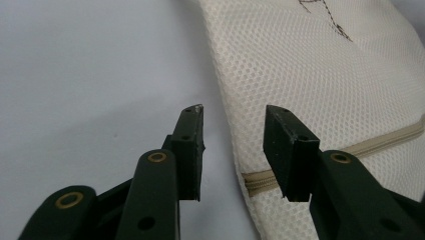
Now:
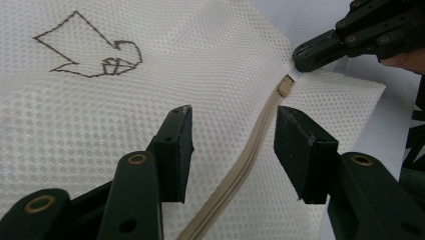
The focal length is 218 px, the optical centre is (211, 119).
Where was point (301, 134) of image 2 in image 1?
on the gripper
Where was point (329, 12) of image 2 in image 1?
out of view
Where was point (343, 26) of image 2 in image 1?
out of view
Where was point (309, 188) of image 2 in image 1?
on the gripper
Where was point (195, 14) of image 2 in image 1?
[363, 19]
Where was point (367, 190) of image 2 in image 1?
on the gripper
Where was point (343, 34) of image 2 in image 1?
out of view
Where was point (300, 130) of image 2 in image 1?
on the gripper
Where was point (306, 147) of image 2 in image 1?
on the gripper
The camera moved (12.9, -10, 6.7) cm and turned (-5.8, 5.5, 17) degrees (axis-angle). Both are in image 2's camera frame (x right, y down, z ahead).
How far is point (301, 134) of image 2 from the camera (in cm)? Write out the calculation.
Match in image 1: it moves with the camera, so can't triangulate
Depth ≈ 7.9 cm
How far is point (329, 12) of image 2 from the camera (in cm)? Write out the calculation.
Match in image 1: out of view, so can't triangulate
Depth ≈ 27.5 cm
